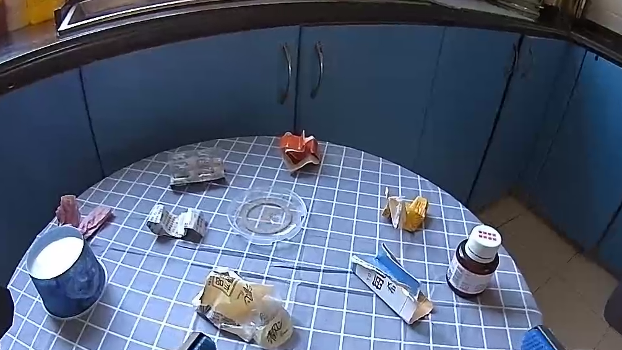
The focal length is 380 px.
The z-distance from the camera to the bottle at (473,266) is 34.7 centimetres.
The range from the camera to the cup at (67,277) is 25.9 centimetres.
